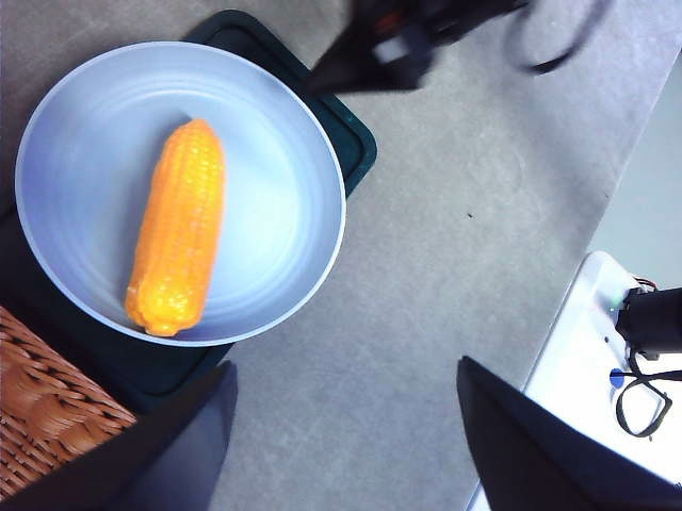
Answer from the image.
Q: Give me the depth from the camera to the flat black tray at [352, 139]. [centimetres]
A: The camera is 40.2 cm from the flat black tray at [352, 139].
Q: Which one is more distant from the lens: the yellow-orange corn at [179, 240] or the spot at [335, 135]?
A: My answer is the spot at [335, 135].
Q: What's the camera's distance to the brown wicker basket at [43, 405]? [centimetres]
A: It's roughly 25.5 cm from the lens.
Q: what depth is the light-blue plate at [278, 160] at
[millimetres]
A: About 369 mm from the camera.
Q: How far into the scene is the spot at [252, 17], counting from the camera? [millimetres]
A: Looks like 382 mm.
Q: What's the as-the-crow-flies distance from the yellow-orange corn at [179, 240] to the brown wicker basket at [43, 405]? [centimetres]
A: About 11.1 cm.
